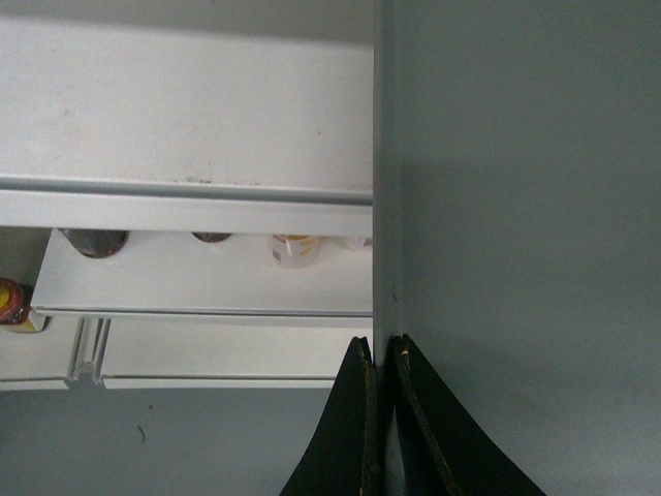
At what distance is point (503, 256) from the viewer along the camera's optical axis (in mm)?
110

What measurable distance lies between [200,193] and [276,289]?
29.2cm

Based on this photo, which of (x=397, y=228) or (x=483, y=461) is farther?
(x=397, y=228)

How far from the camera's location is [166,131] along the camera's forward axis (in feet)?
0.854

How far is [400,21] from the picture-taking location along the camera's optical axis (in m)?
0.139

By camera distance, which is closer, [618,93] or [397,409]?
[397,409]

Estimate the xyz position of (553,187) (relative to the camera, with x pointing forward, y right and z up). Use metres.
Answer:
(0.122, 0.062, 0.021)

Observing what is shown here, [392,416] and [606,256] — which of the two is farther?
[606,256]

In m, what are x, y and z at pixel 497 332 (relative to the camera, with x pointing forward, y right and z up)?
(0.104, 0.039, -0.019)

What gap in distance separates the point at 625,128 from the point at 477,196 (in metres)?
0.065

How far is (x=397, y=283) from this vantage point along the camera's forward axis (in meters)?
0.114

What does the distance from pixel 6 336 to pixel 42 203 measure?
63.9cm

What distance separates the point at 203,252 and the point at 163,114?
29.3 cm

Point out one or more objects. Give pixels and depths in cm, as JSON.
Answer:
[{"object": "tray", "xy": [300, 129], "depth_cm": 27.1}]

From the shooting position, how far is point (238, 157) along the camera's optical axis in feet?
0.845

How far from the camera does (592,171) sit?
0.127 m

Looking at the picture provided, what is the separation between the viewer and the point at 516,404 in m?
0.099

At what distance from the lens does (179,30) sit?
11.69 inches
